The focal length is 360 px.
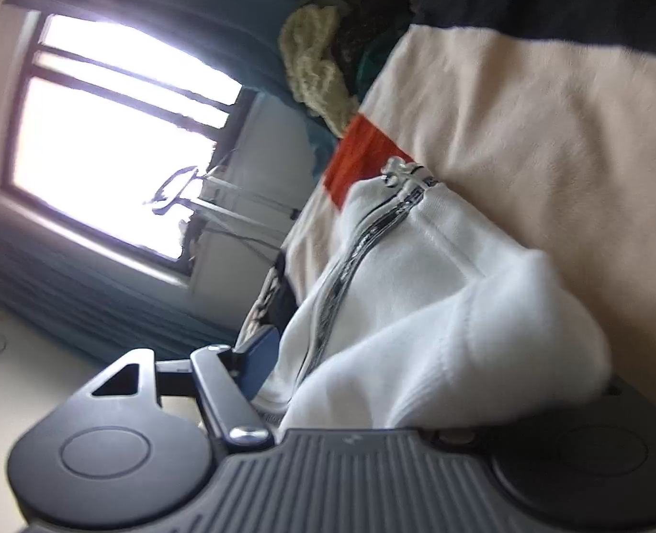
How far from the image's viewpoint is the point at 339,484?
0.05 m

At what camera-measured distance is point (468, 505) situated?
0.133 feet

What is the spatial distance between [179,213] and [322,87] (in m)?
1.07

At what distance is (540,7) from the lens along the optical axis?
0.512ft

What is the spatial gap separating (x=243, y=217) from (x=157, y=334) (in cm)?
82.8

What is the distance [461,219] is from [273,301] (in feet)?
1.18

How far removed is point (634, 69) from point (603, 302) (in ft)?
0.35

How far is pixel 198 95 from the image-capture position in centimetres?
142.2

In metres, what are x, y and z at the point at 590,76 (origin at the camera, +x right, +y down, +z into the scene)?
(0.125, -0.090, 0.118)

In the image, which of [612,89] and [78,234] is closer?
[612,89]

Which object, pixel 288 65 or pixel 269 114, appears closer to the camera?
pixel 288 65

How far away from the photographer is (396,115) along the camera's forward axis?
0.998 ft

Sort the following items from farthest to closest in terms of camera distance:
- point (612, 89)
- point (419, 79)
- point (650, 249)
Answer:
point (419, 79) → point (612, 89) → point (650, 249)

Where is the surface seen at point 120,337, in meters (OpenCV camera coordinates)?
(-1.170, 0.408, 1.743)

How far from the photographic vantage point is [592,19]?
4.55 inches

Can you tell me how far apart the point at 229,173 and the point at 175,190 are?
0.26m

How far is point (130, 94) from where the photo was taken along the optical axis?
1.39 metres

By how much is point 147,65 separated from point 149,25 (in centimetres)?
28.1

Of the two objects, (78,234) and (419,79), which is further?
(78,234)

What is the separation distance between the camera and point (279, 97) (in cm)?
125.0

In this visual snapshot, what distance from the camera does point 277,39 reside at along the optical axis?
1161 mm

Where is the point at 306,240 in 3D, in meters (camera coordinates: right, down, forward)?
(-0.026, -0.031, 0.424)

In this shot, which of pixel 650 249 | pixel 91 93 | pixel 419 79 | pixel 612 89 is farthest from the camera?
pixel 91 93
